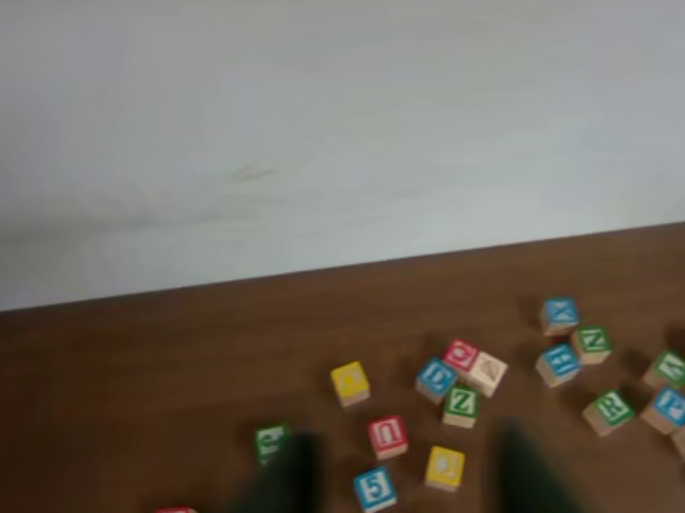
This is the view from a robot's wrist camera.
the white wall near column 387, row 140 distance to camera (mm): 484
the white wall near column 387, row 140 / the point at column 498, row 106 distance (mm): 105
the point at column 600, row 497 camera depth (mm): 468
